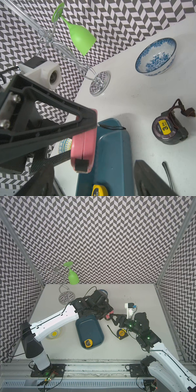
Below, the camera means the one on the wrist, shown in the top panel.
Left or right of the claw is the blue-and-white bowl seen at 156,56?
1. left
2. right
2
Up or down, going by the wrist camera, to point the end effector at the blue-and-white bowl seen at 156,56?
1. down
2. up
2
